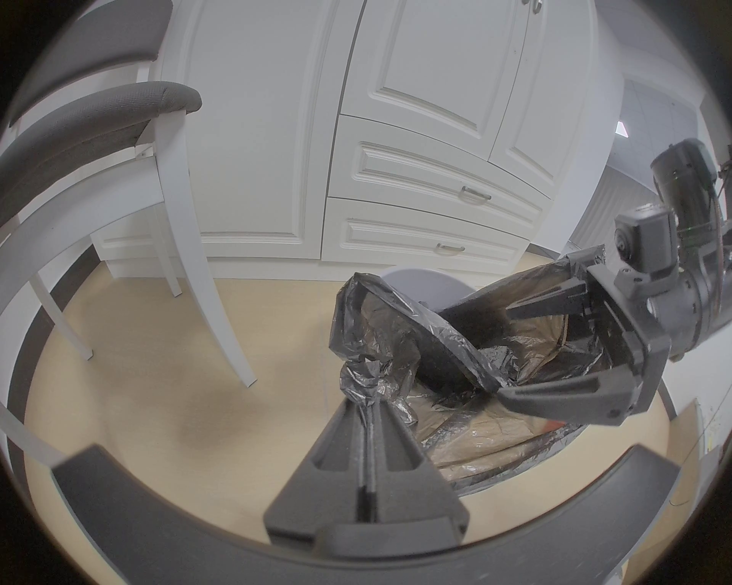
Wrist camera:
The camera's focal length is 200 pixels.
Of the two, pixel (441, 254) and pixel (271, 349), the farther is pixel (441, 254).
Between pixel (441, 254) and pixel (241, 182), the distance is 595 mm.
In terms of distance to the camera, between pixel (308, 165) and pixel (248, 391) the larger belongs to pixel (308, 165).
Straight-line distance, pixel (308, 165) to pixel (271, 349): 409 mm.
Measured from the camera, pixel (223, 140) is 287 mm away.
The camera is separated from pixel (241, 182) by 358 mm.
